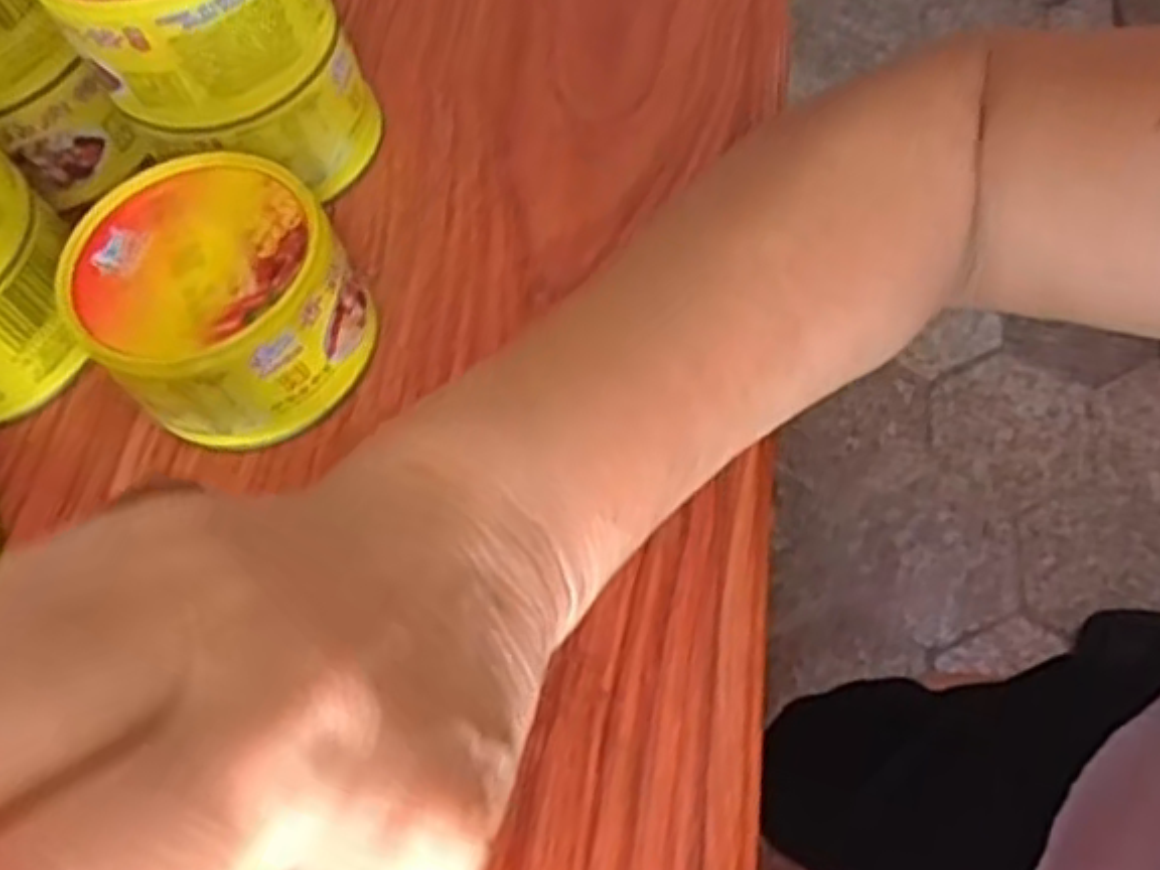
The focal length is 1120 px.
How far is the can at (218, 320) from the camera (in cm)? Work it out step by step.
Endpoints: (139, 173), (294, 438)
True span ≈ 8.9 cm
Span in the image = √((294 − 139)² + (438 − 173)²) = 307 px
Distance from the camera = focal length × true span / span in the image = 1120 × 8.9 / 307 = 32.5 cm
